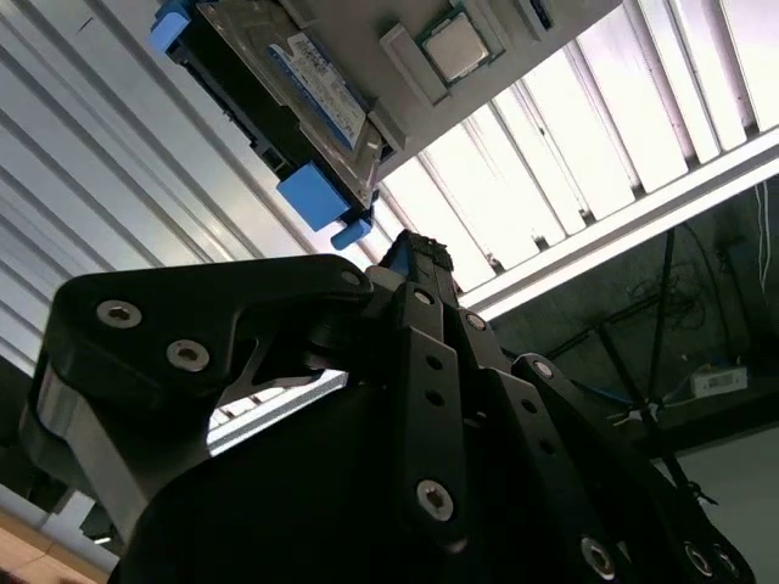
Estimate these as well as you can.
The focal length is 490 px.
Prompt: Estimate the true distance between the small square silver chip @ [453, 46] and the disk @ [310, 73]. (Unit: millimeters) No need to be exact. Just the number.
Response: 106

Prompt: Do you know how wide the small square silver chip is? (Unit: millimeters) No need to be exact. Just the number.
Response: 31

